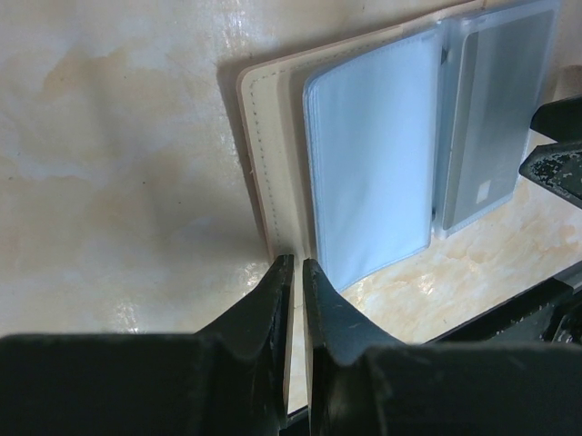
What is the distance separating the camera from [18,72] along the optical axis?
0.089 m

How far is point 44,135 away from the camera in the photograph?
0.319ft

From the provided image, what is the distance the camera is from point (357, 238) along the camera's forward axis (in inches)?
6.28

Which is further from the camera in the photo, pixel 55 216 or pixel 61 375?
pixel 55 216

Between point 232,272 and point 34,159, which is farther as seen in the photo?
point 232,272

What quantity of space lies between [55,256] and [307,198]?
0.266ft

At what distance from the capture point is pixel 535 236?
0.262 meters

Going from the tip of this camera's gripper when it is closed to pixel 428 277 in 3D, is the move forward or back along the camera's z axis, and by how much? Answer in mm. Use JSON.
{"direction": "forward", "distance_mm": 68}

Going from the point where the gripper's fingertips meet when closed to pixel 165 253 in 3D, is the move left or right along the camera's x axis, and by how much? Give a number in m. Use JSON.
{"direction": "left", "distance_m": 0.043}

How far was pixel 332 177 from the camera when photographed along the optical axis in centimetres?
13.9

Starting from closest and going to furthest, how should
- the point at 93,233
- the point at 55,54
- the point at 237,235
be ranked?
the point at 55,54
the point at 93,233
the point at 237,235

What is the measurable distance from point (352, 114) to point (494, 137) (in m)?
0.083

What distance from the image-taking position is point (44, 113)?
95 millimetres

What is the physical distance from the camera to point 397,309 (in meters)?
0.215

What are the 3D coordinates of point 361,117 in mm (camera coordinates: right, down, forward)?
(24, -34, 134)

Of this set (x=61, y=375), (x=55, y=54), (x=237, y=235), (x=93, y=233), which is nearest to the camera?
(x=61, y=375)

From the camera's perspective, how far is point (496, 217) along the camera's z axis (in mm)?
224

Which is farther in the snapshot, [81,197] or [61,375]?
[81,197]

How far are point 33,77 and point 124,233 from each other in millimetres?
48

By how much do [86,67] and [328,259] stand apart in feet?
0.338

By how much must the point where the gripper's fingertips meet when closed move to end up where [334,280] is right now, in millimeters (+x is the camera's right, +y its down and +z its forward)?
(16, 7, 14)

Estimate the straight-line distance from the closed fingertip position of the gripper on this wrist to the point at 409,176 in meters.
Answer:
0.060

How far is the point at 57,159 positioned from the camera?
0.331ft

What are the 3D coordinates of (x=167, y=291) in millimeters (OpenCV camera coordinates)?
(-43, 25, 136)

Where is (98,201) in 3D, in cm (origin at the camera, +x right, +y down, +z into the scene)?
(-5.4, -0.5, 11.1)

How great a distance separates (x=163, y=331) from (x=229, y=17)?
0.350 feet

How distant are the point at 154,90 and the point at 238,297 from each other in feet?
0.195
